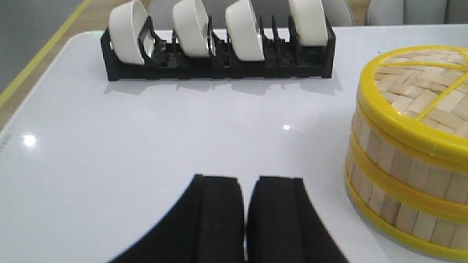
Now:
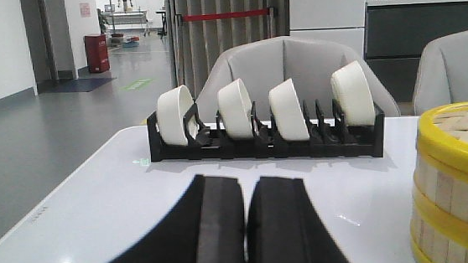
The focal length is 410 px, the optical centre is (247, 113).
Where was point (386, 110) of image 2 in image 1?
[339, 19]
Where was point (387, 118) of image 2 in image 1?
[339, 30]
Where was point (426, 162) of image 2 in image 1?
[362, 119]
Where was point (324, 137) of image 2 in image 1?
[278, 57]
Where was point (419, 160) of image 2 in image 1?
[357, 113]
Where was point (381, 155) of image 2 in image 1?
[329, 76]
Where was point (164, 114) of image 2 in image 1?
[118, 33]
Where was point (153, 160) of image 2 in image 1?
[110, 79]
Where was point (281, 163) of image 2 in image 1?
[236, 84]
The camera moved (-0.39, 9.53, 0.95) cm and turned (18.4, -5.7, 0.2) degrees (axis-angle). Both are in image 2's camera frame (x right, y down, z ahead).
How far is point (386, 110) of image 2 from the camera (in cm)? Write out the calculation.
In image 1: (339, 19)
Lens distortion: small
Corrected for the turn = (339, 19) rotated by (-18.4, 5.7, -0.2) degrees = (381, 151)
Disparity in y = 151 − 110 = 41 px
Pixels from centre = 151 − 113 = 38 px
Depth = (focal length × move down − pixels from centre × move ahead) ÷ disparity = (410 × 9.53 − 38 × 0.95) ÷ 41 = (3907.3 − 36.1) ÷ 41 = 3871.2 ÷ 41 = 94.4 cm
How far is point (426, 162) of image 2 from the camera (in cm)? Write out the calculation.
In image 1: (362, 119)
Lens distortion: small
Corrected for the turn = (362, 119) rotated by (-18.4, 5.7, -0.2) degrees = (416, 258)
Disparity in y = 258 − 162 = 96 px
Pixels from centre = 258 − 113 = 145 px
Depth = (focal length × move down − pixels from centre × move ahead) ÷ disparity = (410 × 9.53 − 145 × 0.95) ÷ 96 = (3907.3 − 137.75) ÷ 96 = 3769.55 ÷ 96 = 39.3 cm
